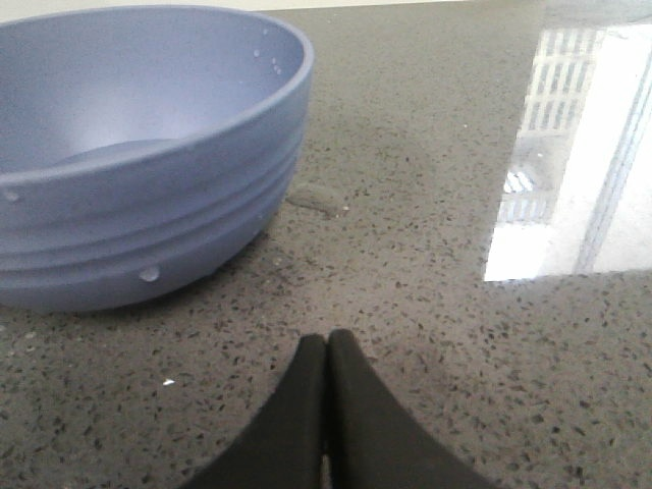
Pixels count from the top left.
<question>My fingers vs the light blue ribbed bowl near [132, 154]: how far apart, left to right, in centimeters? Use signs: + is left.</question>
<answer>4.5</answer>
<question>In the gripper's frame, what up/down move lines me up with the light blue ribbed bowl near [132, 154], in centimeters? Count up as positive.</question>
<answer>4.8</answer>
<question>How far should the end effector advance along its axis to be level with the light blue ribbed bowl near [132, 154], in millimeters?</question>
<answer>15</answer>
